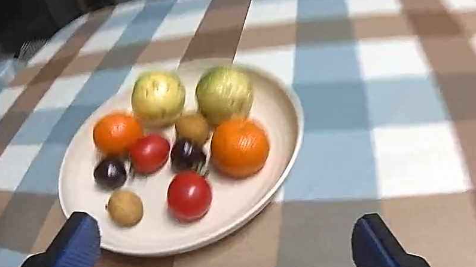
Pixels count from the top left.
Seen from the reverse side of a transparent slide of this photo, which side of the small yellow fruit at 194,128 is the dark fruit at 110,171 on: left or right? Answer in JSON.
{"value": "right"}
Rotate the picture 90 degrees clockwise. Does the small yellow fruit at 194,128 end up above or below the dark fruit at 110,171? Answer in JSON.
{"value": "below"}
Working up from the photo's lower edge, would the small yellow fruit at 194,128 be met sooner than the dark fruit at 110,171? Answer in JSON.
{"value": "no"}
